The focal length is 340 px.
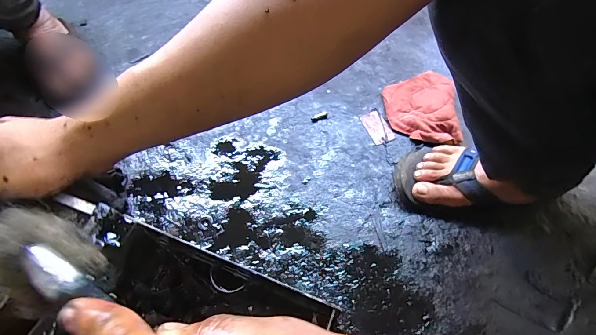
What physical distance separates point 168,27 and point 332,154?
1.635 feet

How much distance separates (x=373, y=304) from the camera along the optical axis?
45.6 centimetres

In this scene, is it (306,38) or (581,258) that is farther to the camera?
(581,258)

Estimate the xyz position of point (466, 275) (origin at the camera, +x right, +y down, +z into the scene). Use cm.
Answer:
(24.0, 15.3, 47.5)

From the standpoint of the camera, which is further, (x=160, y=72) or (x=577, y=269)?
(x=577, y=269)

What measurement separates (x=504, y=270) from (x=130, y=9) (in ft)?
3.057

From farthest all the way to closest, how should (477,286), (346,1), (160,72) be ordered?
1. (477,286)
2. (160,72)
3. (346,1)

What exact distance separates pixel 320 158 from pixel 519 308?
357 millimetres

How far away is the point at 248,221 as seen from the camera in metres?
0.521

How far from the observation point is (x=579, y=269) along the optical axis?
0.473 meters

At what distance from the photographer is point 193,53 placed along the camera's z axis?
0.220 m

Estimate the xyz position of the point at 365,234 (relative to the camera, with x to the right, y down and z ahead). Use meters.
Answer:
(0.103, 0.101, 0.508)

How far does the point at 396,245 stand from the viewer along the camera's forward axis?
1.638ft

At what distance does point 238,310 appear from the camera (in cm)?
43.4

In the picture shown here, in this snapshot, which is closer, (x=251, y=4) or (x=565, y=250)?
(x=251, y=4)

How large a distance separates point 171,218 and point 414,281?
377 mm

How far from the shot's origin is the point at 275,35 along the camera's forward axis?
210 millimetres

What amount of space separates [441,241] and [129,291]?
0.424m

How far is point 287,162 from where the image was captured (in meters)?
0.579

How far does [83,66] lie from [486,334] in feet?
2.760

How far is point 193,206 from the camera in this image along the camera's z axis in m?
0.537

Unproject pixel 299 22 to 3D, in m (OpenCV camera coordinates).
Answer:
(0.001, -0.089, 0.207)

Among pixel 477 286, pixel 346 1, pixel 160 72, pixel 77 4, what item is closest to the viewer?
pixel 346 1
